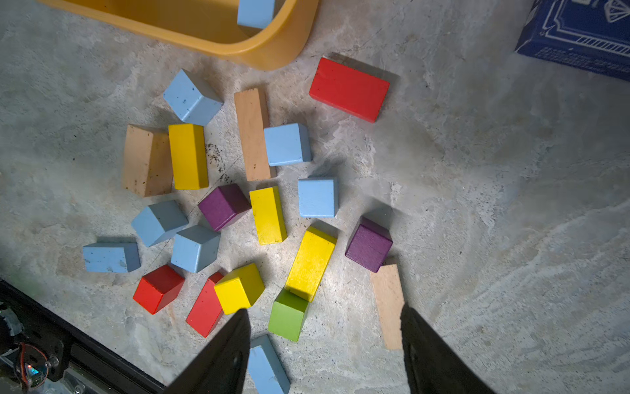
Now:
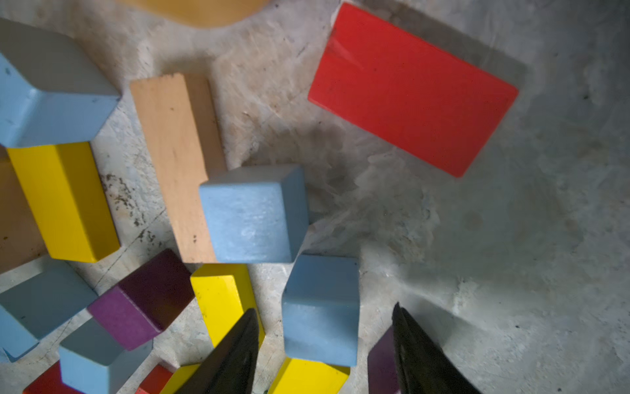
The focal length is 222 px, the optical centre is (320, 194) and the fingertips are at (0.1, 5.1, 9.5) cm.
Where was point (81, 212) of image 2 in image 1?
[197, 160]
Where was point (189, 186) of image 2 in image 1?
[255, 139]
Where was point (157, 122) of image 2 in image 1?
[243, 109]
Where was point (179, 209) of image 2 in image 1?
[249, 152]
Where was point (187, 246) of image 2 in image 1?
[250, 171]
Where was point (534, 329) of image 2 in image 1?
[435, 210]
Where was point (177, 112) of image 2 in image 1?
[253, 104]
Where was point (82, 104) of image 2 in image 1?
[211, 105]
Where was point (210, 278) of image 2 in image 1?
[260, 190]
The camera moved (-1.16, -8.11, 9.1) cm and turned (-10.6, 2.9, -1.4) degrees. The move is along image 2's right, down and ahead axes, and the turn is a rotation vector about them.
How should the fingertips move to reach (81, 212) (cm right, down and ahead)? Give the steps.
Same point in image 1: (197, 160)
Lens distortion: small
Without the rotation = (197, 160) rotated by (10.6, -2.9, 1.4) degrees = (177, 111)
Disparity in y = 111 − 212 = -101 px
Pixels from centre = 111 − 194 = -83 px
Depth = (focal length × move down − pixels from centre × move ahead) / disparity = (222 × (-8.11) − (-83) × 9.1) / (-101) = (-1800.42 − (-755.3)) / (-101) = -1045.12 / (-101) = 10.3 cm
Right of the camera = (x − centre x) × depth / focal length = (81 − 320) × 10.3 / 222 = -11.1 cm
Down from the camera = (y − centre y) × depth / focal length = (212 − 194) × 10.3 / 222 = 0.8 cm
Offset = (right, down, depth) − fingertips = (-11.1, 0.8, 10.3) − (0.1, 5.1, 9.5) = (-11.2, -4.3, 0.8) cm
Is that point where the fingertips would close? no
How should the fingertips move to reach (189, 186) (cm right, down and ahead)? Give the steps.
Same point in image 1: (255, 139)
Lens distortion: small, but non-square pixels can throw off triangulation
Estimated depth ≈ 9.3 cm
Right of the camera = (x − centre x) × depth / focal length = (189 − 320) × 9.3 / 222 = -5.5 cm
Down from the camera = (y − centre y) × depth / focal length = (186 − 194) × 9.3 / 222 = -0.3 cm
Offset = (right, down, depth) − fingertips = (-5.5, -0.3, 9.3) − (0.1, 5.1, 9.5) = (-5.6, -5.4, -0.2) cm
Is that point where the fingertips would close? no
